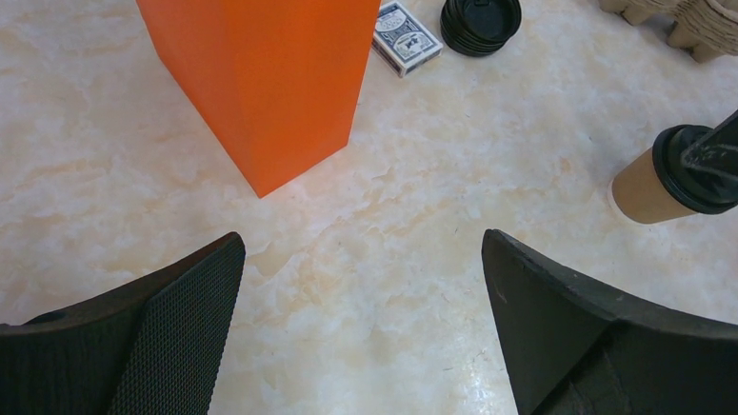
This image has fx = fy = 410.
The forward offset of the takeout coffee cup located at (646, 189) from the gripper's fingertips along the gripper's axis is eighteen centimetres.
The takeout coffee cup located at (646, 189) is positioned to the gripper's right.
